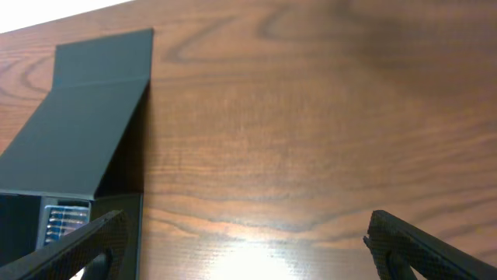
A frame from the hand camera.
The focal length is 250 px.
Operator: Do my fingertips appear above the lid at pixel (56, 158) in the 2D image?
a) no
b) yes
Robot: a
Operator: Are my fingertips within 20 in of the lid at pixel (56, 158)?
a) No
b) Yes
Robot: b
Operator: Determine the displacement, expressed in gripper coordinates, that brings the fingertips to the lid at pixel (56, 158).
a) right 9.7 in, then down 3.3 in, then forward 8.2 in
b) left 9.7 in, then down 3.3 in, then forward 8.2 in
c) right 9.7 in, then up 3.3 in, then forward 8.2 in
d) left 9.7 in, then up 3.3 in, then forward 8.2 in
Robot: b
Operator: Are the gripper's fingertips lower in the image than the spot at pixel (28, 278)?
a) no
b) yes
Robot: a
